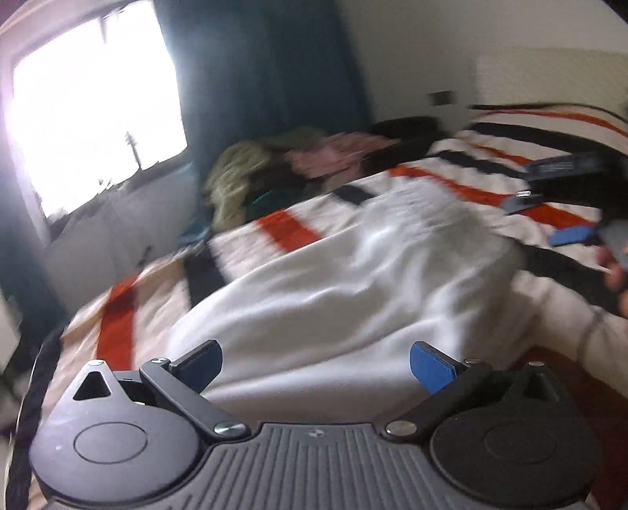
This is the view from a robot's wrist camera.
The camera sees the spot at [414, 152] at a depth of 129 cm.
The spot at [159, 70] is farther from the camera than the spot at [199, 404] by 112 cm.
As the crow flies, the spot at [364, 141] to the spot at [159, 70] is 127 cm.
